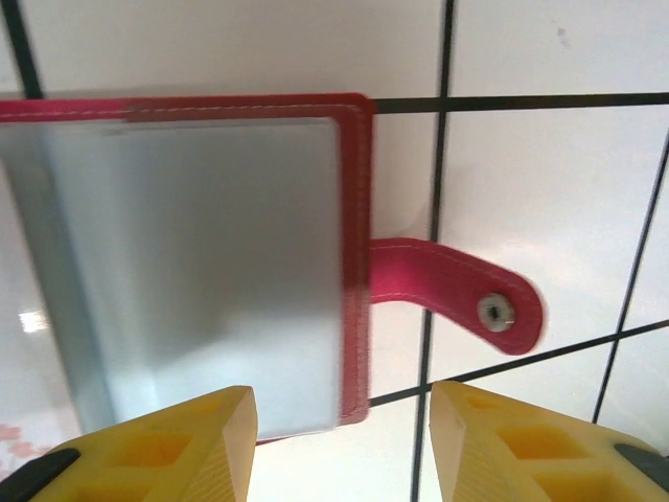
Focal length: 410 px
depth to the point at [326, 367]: 5 inches.
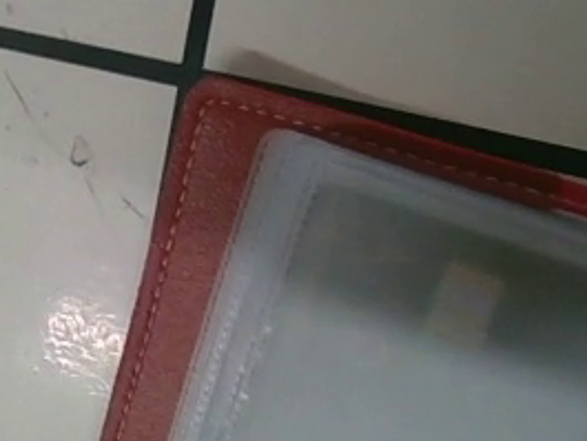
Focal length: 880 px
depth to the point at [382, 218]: 5 inches.
